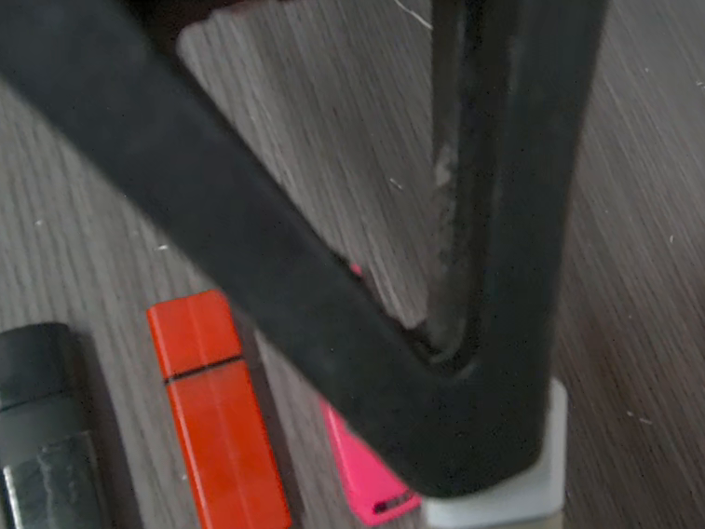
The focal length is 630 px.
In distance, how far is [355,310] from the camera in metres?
0.06

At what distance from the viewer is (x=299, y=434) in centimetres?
15.5

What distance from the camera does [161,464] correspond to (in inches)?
5.88

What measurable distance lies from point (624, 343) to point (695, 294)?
3.7 centimetres

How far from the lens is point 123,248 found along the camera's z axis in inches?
6.46

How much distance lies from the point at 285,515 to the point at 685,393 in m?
0.12

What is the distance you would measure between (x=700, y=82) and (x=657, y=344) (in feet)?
0.38

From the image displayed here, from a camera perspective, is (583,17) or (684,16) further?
(684,16)

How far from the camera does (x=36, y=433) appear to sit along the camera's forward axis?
141 mm

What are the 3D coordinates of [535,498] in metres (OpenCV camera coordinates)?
(0.023, 0.027, 0.075)

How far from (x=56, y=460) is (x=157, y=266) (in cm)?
4.4

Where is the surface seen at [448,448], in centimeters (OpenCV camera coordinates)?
(1.1, 1.9, 6.9)

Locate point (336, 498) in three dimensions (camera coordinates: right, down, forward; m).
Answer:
(-0.002, 0.051, 0.152)

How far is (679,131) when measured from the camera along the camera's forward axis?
21.9 centimetres

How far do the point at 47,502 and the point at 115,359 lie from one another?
2.9 centimetres

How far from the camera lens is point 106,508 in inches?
5.59

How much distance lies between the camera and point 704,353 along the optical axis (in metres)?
0.19

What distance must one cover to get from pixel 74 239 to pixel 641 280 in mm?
159

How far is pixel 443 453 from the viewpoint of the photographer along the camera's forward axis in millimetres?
69
